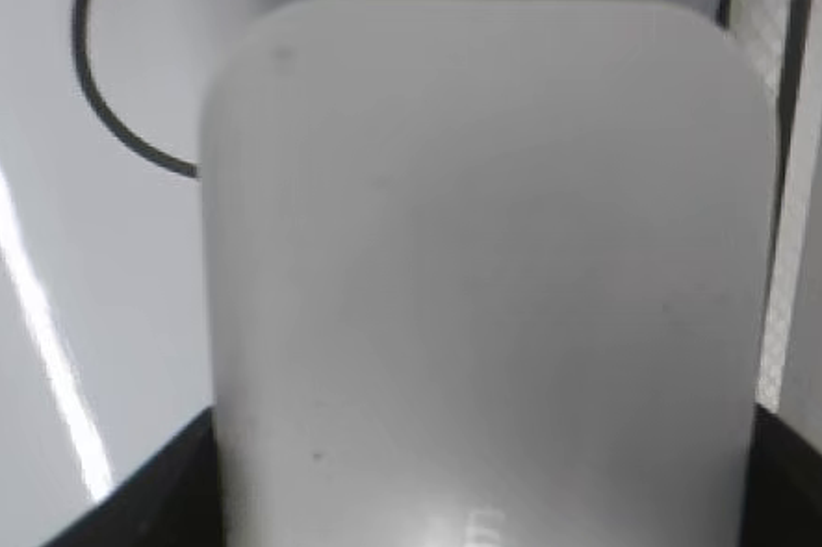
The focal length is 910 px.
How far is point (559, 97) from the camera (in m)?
0.094
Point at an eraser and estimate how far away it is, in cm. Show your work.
Pixel: (485, 327)
Endpoints: (216, 373), (754, 373)
Apparent span = 754 − 216 = 538 px
Physical span ≈ 6.0 cm
Depth = focal length × physical span ÷ apparent span = 910 × 6.0 ÷ 538 = 10.1 cm
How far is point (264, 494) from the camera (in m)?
0.103
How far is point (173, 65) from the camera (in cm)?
16.2
